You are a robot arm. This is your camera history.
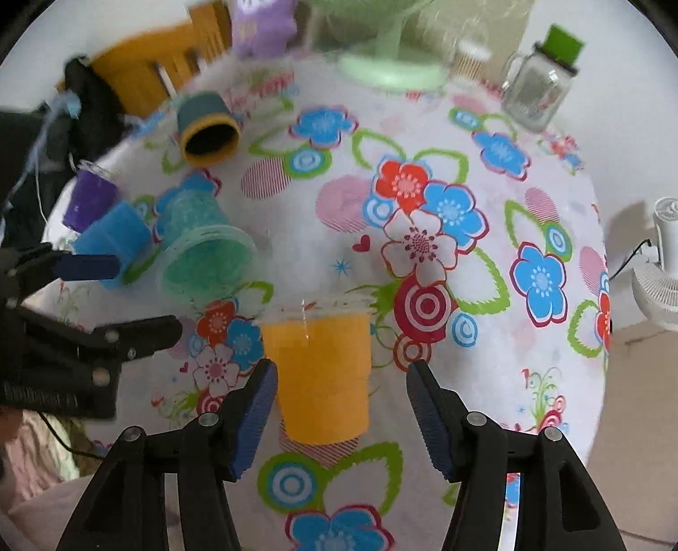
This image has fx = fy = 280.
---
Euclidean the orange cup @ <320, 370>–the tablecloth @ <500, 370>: 15.3 centimetres
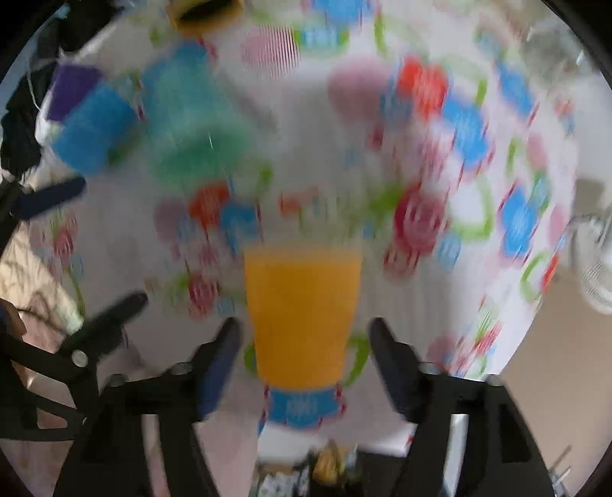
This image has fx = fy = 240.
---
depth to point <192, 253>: 17.4 centimetres
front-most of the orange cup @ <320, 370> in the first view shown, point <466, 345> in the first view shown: the orange cup @ <320, 370> in the first view shown
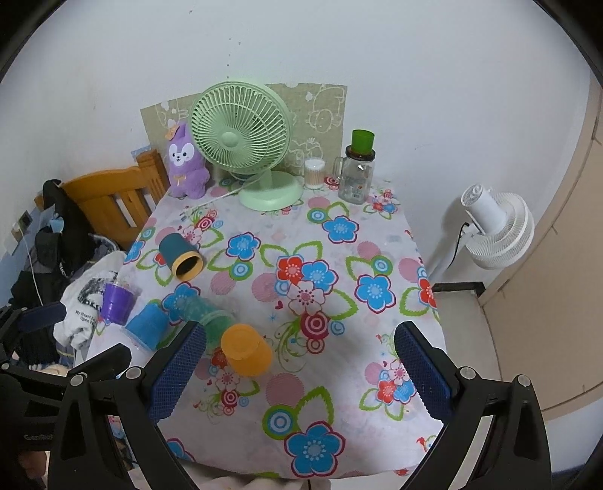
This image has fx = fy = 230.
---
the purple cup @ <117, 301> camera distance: 34.3 centimetres
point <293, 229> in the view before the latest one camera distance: 17.0 centimetres
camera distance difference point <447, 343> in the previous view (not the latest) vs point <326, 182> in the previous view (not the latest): 2.8 centimetres
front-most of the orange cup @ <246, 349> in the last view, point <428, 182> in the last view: the orange cup @ <246, 349> in the last view
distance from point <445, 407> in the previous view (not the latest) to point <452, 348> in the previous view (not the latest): 18.2 centimetres
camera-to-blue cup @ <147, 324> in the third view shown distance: 31.4 centimetres
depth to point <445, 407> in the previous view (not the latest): 5.2 centimetres
